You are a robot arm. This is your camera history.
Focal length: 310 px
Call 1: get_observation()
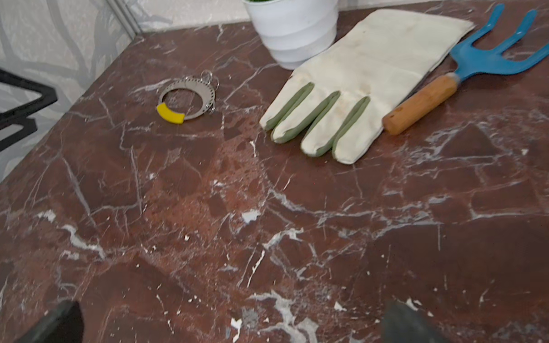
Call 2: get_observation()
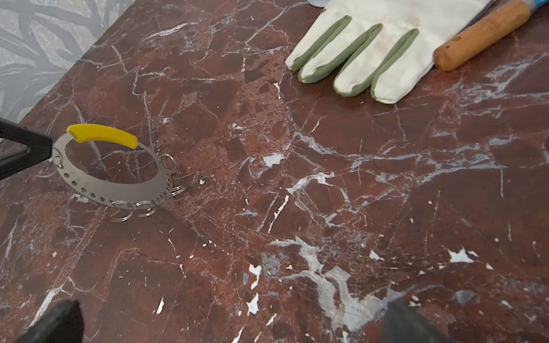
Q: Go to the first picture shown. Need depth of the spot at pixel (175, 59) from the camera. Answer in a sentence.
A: As far as I can tell, the spot at pixel (175, 59) is 604mm from the camera.
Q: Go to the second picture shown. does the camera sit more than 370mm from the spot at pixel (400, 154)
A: no
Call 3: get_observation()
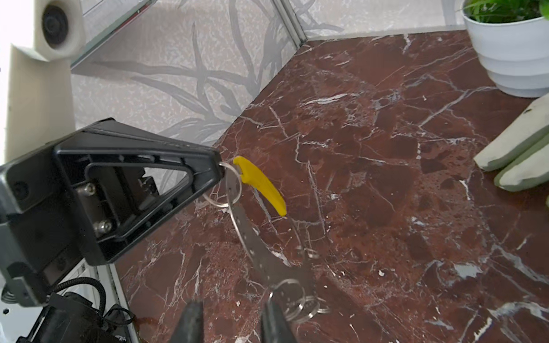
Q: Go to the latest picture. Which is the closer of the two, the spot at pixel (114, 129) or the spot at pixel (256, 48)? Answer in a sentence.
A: Measured from the camera, the closer of the spot at pixel (114, 129) and the spot at pixel (256, 48) is the spot at pixel (114, 129).
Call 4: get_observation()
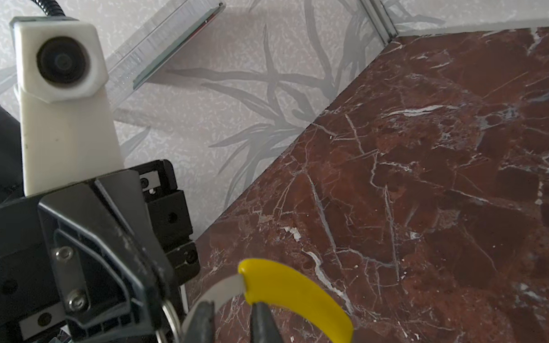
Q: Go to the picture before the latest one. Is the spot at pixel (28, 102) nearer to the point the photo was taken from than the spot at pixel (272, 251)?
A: yes
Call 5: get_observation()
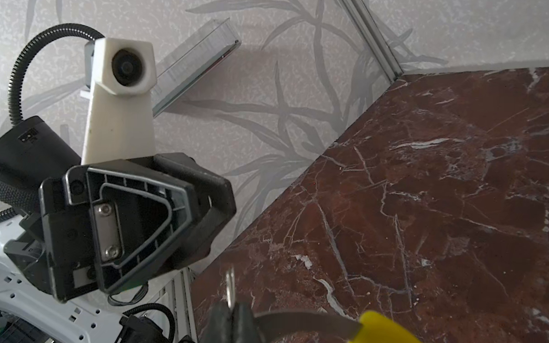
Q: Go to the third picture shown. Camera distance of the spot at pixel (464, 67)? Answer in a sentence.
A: From where the picture was taken, the spot at pixel (464, 67) is about 508mm away.
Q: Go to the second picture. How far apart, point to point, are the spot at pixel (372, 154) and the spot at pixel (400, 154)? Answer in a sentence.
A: The spot at pixel (372, 154) and the spot at pixel (400, 154) are 21mm apart.
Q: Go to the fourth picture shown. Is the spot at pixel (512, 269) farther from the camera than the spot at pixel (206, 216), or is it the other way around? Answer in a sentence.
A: Checking the spot at pixel (512, 269) against the spot at pixel (206, 216), the farther from the camera turns out to be the spot at pixel (206, 216).
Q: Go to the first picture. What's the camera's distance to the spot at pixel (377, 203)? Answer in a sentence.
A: The spot at pixel (377, 203) lies at roughly 313mm from the camera.
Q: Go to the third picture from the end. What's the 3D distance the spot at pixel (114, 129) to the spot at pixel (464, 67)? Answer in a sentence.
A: The distance of the spot at pixel (114, 129) from the spot at pixel (464, 67) is about 528mm.
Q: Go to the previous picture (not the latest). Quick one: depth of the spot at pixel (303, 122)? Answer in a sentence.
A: Looking through the camera, the spot at pixel (303, 122) is about 817mm away.
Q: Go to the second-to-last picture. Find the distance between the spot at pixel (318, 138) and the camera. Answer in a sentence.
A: The range from the camera to the spot at pixel (318, 138) is 684mm.
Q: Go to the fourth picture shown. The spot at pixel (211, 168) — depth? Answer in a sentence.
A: From the lens, the spot at pixel (211, 168) is about 761mm away.
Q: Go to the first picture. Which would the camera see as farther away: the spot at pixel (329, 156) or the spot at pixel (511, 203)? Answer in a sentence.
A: Checking the spot at pixel (329, 156) against the spot at pixel (511, 203), the farther from the camera turns out to be the spot at pixel (329, 156).
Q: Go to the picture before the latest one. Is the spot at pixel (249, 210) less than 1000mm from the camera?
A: yes
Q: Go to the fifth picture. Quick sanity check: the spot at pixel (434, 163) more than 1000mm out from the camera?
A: no
